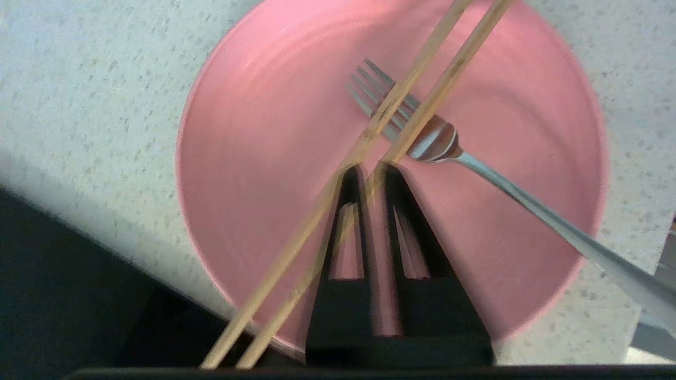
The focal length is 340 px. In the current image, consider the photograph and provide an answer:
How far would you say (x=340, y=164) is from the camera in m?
0.18

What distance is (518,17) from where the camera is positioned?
0.534 feet

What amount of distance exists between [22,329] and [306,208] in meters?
0.17

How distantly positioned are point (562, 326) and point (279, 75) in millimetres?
191

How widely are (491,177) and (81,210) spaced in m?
0.22

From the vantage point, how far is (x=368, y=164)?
7.11 inches

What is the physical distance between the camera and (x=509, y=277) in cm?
15.5

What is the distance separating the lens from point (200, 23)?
0.21 meters

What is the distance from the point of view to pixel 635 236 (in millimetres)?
164

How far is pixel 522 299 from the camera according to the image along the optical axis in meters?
0.15

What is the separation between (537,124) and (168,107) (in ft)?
0.66

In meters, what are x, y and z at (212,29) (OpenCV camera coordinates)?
(-0.076, -0.099, 0.205)

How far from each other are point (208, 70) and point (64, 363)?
0.17m

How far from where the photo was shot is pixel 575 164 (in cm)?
15.6

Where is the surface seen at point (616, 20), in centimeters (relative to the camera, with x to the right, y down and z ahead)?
(15.0, -9.4, 18.4)

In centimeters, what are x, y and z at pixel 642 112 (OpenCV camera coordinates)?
(15.5, -4.2, 17.3)

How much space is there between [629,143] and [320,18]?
0.569 ft

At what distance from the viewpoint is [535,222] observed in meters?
0.16
